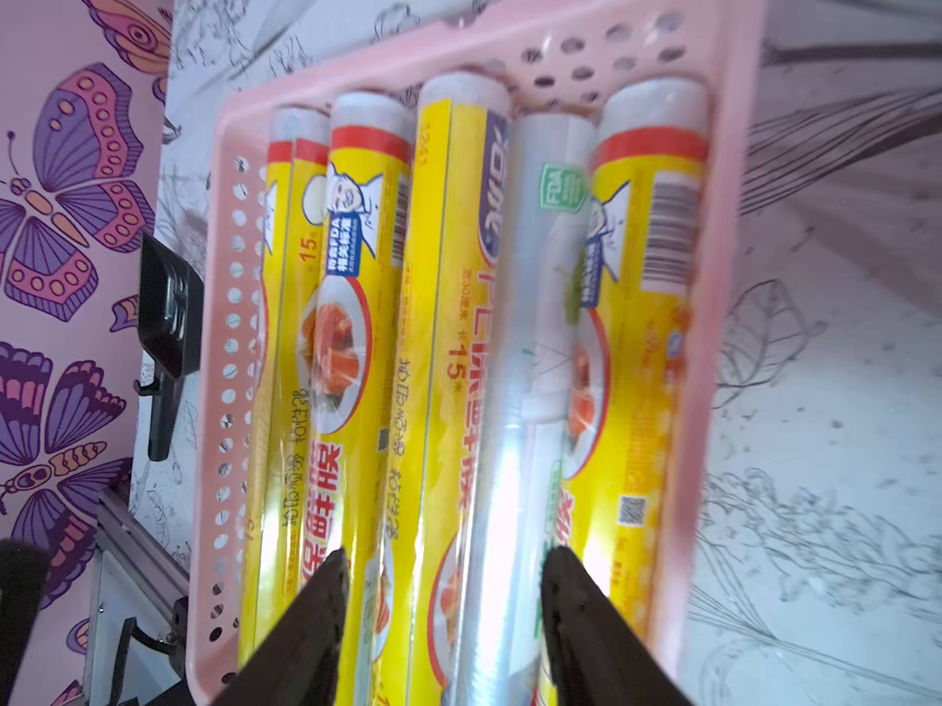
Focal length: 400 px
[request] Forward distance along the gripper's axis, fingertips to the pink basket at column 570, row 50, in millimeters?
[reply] About 110 millimeters along the axis.
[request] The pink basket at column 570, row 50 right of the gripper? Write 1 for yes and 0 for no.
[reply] 1
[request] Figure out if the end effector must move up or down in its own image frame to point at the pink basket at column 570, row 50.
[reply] The answer is up.
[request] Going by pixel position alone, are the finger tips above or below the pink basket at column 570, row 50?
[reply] The finger tips appear below the pink basket at column 570, row 50 in the image.
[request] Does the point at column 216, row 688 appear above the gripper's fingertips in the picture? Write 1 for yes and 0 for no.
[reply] 0.
